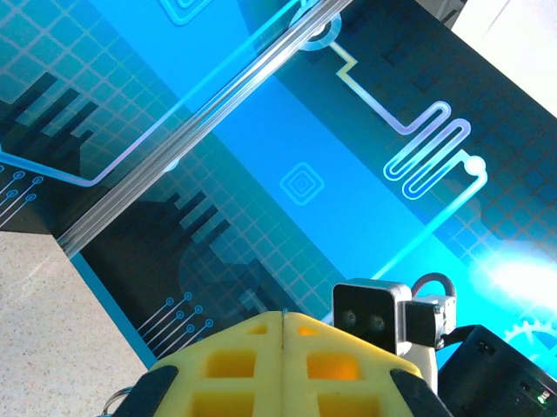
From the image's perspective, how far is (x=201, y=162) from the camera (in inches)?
30.20

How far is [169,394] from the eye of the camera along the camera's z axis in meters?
0.056

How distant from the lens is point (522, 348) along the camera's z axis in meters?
0.625

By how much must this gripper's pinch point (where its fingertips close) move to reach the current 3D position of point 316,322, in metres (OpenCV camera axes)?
(0.008, -0.006, -0.010)

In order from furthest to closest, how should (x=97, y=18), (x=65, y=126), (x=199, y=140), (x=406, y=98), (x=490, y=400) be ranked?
(x=199, y=140)
(x=406, y=98)
(x=65, y=126)
(x=97, y=18)
(x=490, y=400)

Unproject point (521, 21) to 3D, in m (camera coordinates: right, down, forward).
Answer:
(1.413, -1.085, 1.948)

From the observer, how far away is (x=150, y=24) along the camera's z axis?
50.9 cm

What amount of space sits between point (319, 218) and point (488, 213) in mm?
332

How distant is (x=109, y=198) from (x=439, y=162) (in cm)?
71.1

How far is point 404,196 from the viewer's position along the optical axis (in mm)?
691

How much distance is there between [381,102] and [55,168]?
647 mm

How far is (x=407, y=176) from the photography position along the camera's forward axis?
69.4cm

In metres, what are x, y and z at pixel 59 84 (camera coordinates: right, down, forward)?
(-0.313, -0.177, 0.479)

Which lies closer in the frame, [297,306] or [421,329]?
[421,329]

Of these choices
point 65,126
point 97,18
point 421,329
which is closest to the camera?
point 421,329

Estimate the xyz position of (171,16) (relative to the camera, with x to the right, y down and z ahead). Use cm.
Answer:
(-16.7, -29.9, 52.2)

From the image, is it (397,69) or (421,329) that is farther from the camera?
(397,69)

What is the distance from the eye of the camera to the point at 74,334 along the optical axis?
56.7 centimetres

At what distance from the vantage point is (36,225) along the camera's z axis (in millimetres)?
667

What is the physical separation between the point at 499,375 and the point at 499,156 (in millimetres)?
588

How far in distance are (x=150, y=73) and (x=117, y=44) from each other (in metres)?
0.084

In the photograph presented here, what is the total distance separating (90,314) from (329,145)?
58.2 centimetres

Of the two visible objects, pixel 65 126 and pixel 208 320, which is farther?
pixel 208 320

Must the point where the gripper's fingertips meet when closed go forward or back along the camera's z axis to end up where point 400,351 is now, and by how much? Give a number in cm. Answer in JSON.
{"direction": "forward", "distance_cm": 9.4}

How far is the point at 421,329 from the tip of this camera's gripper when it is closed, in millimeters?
132

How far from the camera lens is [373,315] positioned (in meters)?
0.197

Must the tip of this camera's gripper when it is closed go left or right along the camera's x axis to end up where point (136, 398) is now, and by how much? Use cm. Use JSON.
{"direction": "left", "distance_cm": 2.5}
